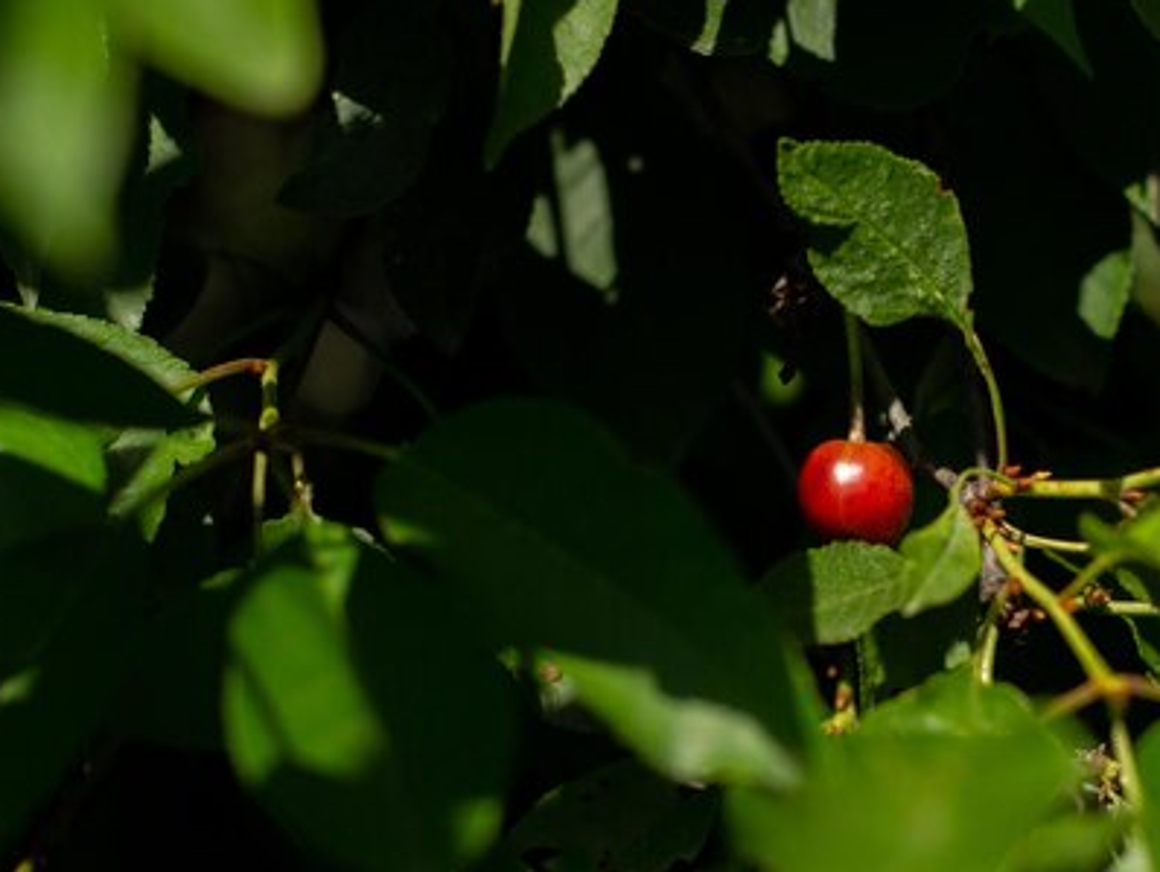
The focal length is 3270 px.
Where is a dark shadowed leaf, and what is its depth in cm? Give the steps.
Position in the image: (601, 584)
Endpoints: (429, 430), (794, 756)
Size in pixels = √((794 - 429)² + (756 - 430)²) = 489 px
True size ≈ 5.6 cm
Distance = focal length · true size / size in pixels = 3270 · 5.6 / 489 = 37.4 cm
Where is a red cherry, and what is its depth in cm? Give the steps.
Position in the image: (855, 491)
Endpoints: (802, 473), (907, 508)
Size in pixels = √((907 - 802)² + (508 - 473)²) = 111 px
True size ≈ 1.6 cm
Distance = focal length · true size / size in pixels = 3270 · 1.6 / 111 = 47.1 cm
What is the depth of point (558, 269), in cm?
58.7
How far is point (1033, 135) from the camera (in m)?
0.561
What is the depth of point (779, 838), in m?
0.321
